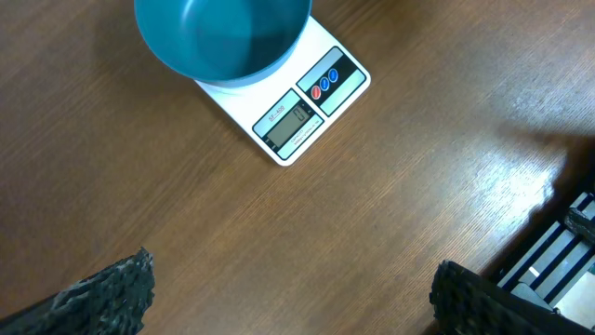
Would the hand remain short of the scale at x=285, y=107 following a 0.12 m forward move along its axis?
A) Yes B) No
A
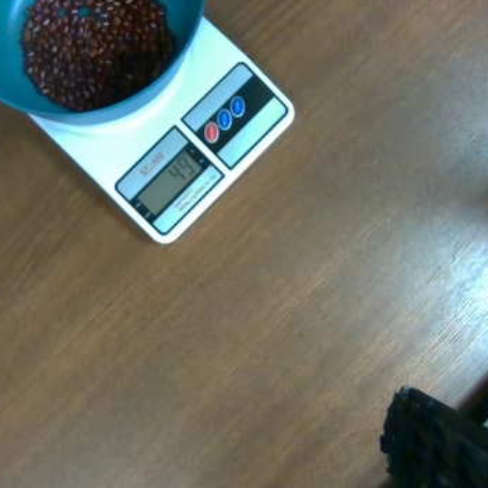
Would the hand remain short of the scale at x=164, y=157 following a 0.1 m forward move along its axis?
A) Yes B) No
A
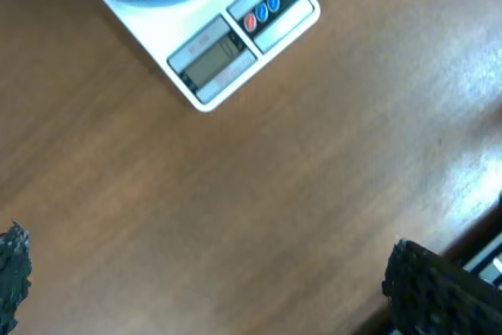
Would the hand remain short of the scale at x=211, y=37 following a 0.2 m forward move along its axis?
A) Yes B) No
A
